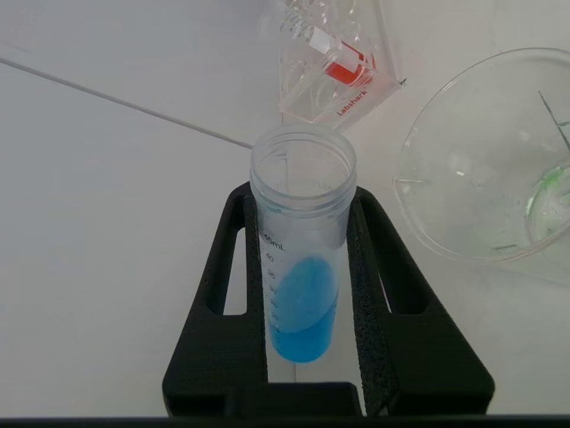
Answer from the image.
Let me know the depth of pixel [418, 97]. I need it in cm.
I'd say 33.5 centimetres.
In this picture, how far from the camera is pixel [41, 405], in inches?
Roughly 9.5 inches from the viewpoint.
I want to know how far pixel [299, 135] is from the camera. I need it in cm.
Estimated at 12.4 centimetres.
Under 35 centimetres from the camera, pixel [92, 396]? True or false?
True
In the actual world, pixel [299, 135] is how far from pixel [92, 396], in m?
Roughly 0.246 metres in a straight line.
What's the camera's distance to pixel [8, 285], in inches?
The camera is 10.0 inches from pixel [8, 285].
